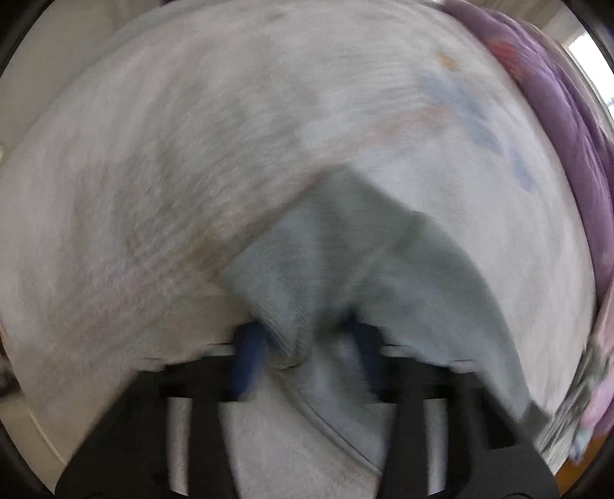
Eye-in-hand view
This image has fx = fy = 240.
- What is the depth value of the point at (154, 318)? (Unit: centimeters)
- Around 11.6 centimeters.
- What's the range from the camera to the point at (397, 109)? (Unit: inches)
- Looks like 5.8 inches.
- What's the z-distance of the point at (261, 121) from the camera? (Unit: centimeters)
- Around 13.0 centimeters.
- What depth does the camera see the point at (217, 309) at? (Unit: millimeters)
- About 119 millimeters from the camera.
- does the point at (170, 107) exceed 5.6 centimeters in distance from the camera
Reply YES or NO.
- YES.
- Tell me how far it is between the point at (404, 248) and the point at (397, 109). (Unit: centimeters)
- Estimated: 10.9 centimeters.
